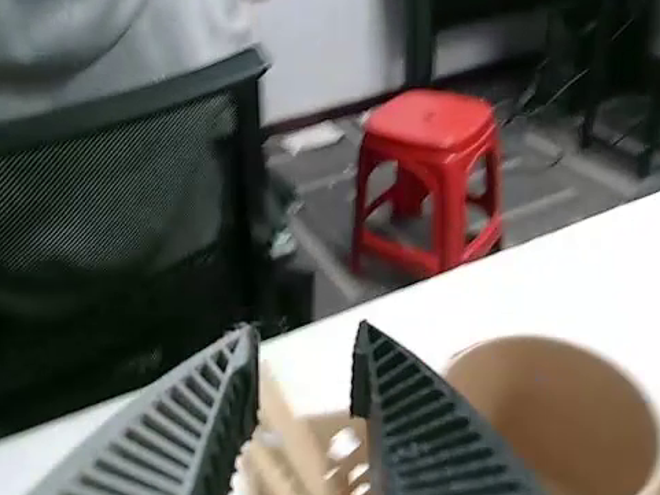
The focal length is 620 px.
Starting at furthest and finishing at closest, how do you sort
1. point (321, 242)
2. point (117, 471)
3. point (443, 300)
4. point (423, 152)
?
1. point (321, 242)
2. point (423, 152)
3. point (443, 300)
4. point (117, 471)

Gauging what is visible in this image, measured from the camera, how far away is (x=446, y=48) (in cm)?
230.4

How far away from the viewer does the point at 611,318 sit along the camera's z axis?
0.462 meters

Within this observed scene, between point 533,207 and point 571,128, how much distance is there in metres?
0.474

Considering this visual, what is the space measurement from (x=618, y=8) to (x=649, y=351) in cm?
185.9

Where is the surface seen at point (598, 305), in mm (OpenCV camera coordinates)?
(193, 41, 472)

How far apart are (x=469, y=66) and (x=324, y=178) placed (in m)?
0.846

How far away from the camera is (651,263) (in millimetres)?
501

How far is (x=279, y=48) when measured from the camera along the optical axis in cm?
215.4

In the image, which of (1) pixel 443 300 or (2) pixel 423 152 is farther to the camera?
(2) pixel 423 152

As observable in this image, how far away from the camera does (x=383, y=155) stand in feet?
4.634

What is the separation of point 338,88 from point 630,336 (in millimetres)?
2016

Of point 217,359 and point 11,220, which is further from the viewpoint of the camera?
point 11,220

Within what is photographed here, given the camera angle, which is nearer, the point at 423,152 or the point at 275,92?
the point at 423,152

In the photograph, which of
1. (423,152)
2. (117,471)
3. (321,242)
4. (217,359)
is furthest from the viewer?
(321,242)

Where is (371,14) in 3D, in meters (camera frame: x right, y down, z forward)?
(0.148, -0.839, 2.234)

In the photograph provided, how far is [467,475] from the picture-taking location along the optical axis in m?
0.087

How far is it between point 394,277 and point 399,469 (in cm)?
154.9

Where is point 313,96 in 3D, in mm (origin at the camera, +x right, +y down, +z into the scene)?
(-61, -568, 2327)

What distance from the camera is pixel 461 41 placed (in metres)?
2.314

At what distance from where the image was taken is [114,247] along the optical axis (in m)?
0.580

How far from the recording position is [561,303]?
0.473 metres

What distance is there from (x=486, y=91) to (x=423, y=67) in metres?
0.256
